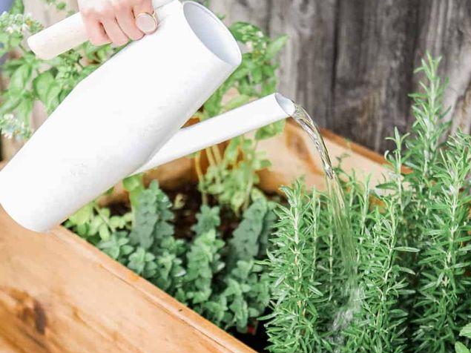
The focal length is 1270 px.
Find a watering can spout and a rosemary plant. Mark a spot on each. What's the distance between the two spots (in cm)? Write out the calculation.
Watering can spout: at (222, 128), depth ≈ 103.5 cm
Rosemary plant: at (376, 302), depth ≈ 113.8 cm
Difference in the image plane ≈ 20.2 cm
Depth difference = 113.8 - 103.5 = 10.3 cm
Straight-line distance = √(difference in the image plane² + depth difference²) = √(20.2² + 10.3²) = 22.7 cm
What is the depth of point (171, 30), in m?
1.008
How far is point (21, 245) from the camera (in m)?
1.358
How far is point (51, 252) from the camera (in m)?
1.324
